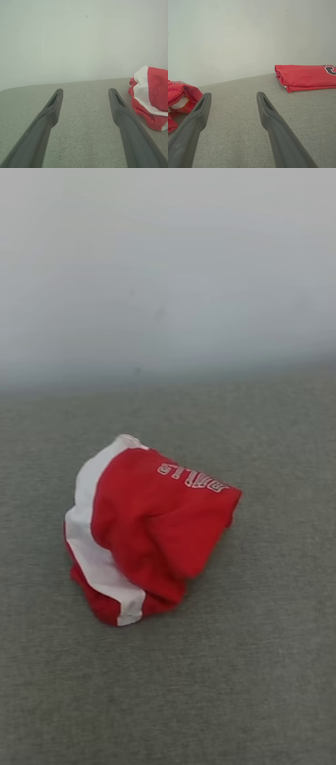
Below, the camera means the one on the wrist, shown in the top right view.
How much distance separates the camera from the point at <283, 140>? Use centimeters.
About 6.5 cm.
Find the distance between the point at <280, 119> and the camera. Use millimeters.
About 80 mm.
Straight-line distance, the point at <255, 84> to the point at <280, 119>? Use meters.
About 0.331 m.
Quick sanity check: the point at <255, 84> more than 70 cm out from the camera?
No.
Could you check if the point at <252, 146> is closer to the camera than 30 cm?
Yes.
